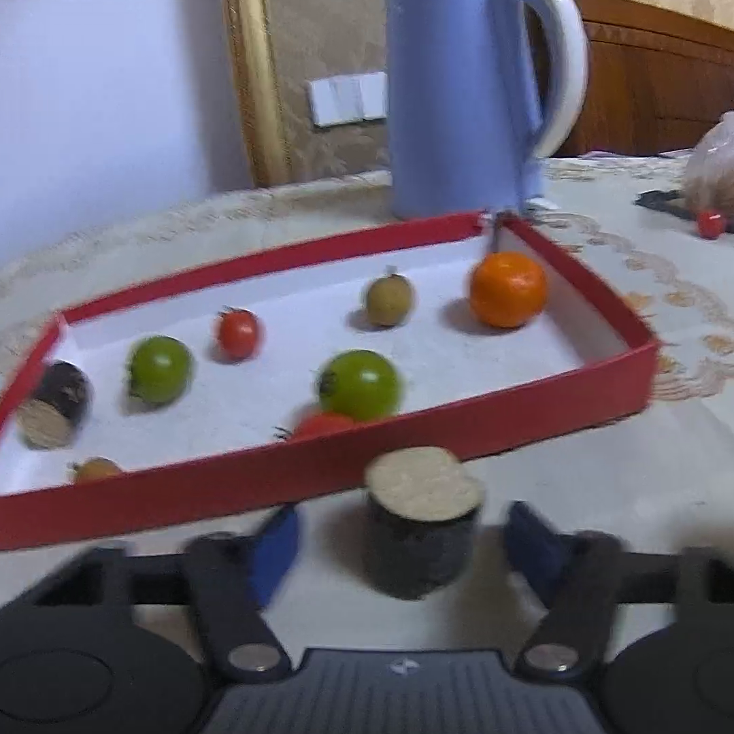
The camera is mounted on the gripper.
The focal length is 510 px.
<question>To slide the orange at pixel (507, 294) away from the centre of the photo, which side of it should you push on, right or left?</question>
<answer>left</answer>
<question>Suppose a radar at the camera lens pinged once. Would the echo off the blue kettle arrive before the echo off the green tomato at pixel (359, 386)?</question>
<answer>no</answer>
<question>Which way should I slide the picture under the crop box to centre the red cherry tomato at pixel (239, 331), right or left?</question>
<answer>right</answer>
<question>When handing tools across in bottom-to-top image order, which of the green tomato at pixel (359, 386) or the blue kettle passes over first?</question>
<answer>the green tomato</answer>
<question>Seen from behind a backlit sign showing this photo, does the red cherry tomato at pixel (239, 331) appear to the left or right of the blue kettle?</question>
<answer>right</answer>
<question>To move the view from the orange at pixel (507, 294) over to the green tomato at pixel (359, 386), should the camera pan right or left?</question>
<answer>left</answer>
